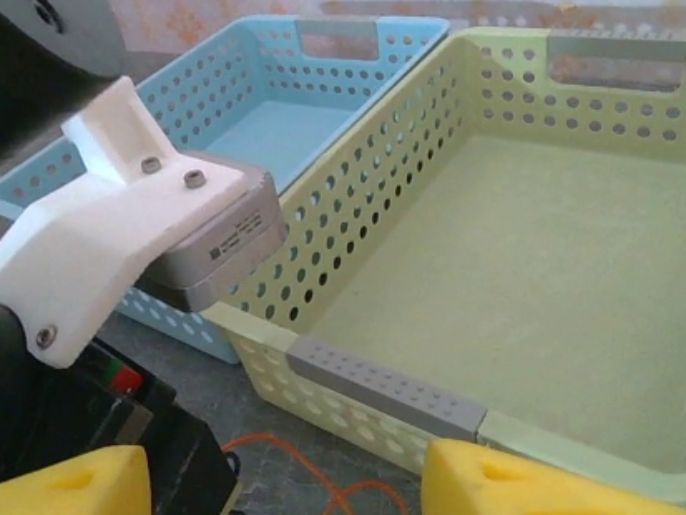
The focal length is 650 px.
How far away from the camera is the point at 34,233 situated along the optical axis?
0.523 ft

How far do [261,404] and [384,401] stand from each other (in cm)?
12.5

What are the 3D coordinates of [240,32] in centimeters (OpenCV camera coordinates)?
(-9.1, -19.9, 55.9)

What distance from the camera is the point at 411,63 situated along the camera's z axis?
425 millimetres

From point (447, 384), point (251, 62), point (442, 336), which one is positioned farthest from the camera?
point (251, 62)

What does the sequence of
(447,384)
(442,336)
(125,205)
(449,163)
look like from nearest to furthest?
(125,205) → (447,384) → (442,336) → (449,163)

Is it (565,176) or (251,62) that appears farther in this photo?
(251,62)

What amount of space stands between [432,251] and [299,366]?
171 millimetres

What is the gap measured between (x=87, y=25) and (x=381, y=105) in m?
0.318

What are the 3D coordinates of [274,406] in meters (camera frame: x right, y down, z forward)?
(-0.036, 0.078, 0.342)

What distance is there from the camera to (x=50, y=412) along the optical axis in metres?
0.143

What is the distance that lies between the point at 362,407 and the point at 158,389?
0.434 ft

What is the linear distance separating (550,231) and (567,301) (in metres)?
0.058

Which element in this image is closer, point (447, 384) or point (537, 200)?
point (447, 384)

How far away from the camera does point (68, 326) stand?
0.141m

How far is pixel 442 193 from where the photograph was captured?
44.7 cm

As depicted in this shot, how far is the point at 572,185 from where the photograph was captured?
42.8cm

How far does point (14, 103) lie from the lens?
0.077m

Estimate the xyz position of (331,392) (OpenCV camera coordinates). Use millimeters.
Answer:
(-5, 58, 282)

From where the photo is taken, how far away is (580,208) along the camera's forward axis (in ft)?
1.345

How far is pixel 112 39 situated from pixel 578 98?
39.7 cm

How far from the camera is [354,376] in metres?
0.242

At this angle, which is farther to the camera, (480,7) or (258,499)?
(480,7)
